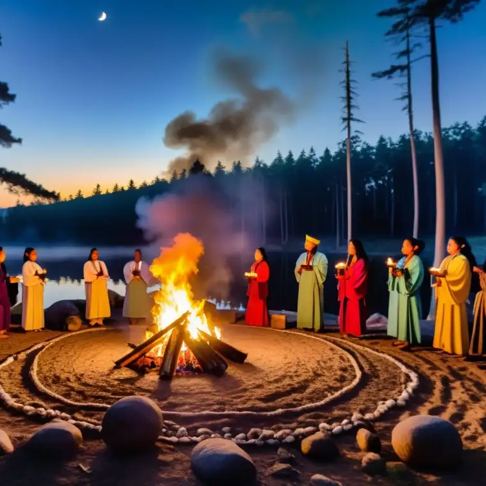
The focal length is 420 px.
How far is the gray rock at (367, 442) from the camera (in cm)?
437.1
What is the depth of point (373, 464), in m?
3.988
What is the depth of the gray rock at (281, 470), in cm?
393.9
